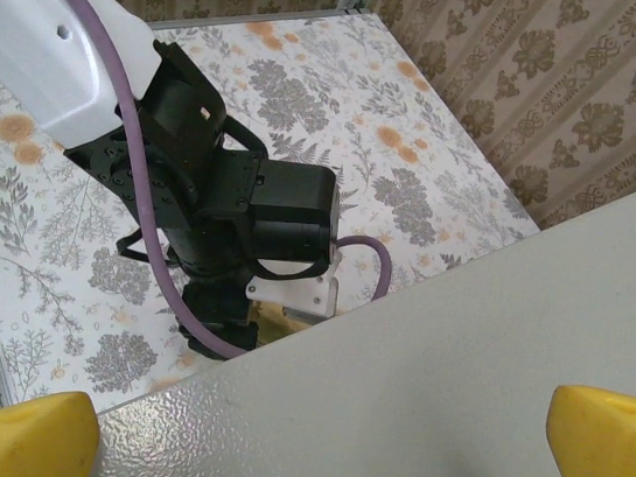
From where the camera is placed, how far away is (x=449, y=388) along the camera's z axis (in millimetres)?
137

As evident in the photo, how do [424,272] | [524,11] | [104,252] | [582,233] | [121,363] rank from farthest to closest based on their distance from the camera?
[524,11], [424,272], [104,252], [121,363], [582,233]

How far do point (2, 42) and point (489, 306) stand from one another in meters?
0.224

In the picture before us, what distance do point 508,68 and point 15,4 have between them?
0.681 meters

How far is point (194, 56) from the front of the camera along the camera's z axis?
2.174 feet

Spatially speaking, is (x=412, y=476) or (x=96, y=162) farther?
(x=96, y=162)

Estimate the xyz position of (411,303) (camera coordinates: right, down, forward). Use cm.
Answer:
(3.0, 2.1, 14.9)

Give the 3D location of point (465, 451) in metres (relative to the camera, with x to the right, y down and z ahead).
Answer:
(0.042, 0.061, 0.129)

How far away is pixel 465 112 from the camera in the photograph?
2.581ft

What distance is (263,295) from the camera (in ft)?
1.196

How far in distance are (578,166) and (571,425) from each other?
66.5 cm

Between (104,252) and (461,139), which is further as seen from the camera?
(461,139)

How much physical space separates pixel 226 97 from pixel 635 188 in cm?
56.6

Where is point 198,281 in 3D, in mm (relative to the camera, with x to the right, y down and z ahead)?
(-92, 33, 353)

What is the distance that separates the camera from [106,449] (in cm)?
10.2

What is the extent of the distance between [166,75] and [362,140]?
46.5 cm

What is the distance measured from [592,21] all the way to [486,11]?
0.166 meters

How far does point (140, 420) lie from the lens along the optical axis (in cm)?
10.8

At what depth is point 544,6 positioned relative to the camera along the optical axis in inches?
24.57

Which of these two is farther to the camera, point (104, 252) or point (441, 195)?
point (441, 195)

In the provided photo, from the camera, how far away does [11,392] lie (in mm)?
395

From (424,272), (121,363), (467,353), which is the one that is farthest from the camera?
(424,272)

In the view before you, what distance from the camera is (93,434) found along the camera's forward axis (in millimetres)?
93
